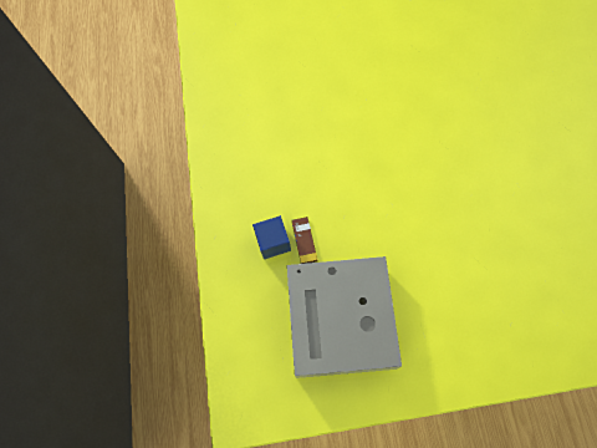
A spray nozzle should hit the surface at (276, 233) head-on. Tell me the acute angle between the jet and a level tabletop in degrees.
90
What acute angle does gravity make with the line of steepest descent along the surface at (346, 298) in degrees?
90
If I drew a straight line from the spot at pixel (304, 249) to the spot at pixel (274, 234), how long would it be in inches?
2
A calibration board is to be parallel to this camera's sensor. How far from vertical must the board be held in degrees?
69
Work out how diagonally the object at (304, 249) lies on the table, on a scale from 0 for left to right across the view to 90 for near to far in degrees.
78
